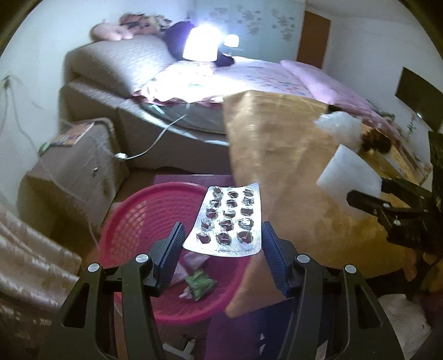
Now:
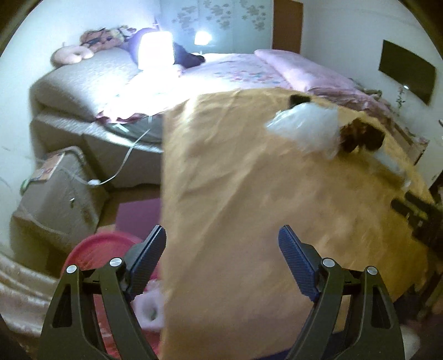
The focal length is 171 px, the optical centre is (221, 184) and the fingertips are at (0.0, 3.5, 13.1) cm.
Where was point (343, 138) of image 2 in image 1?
[363, 141]
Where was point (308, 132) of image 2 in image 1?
[341, 131]
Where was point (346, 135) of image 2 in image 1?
[365, 139]
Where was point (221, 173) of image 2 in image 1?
[287, 145]
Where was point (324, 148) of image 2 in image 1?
[351, 145]
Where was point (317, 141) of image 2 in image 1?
[347, 138]
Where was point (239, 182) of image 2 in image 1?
[301, 153]
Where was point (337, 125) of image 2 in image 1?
[360, 131]
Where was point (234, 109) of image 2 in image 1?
[284, 107]
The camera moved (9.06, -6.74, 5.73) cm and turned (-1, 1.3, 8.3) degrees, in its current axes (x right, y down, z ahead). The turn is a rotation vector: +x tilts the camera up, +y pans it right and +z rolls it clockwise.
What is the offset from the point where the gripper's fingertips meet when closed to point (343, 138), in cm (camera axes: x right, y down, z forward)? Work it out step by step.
In image 1: (363, 141)
Lens distortion: too large to triangulate
Depth ~ 21.1 cm
Right of the camera ~ 19.1 cm
Down from the camera ~ -7.2 cm
From the fingertips = (right, down, depth) - fingertips = (19.1, -7.2, 21.1) - (0.0, 3.5, 13.1) = (19.1, -10.7, 8.0) cm
Between the fingers? no
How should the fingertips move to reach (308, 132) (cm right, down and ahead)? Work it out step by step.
In image 1: (341, 131)
Lens distortion: too large to triangulate
Depth ~ 20.3 cm
Right of the camera ~ 11.8 cm
Down from the camera ~ -6.9 cm
From the fingertips = (right, down, depth) - fingertips = (11.8, -6.9, 20.3) - (0.0, 3.5, 13.1) = (11.8, -10.4, 7.2) cm
Between the fingers? no
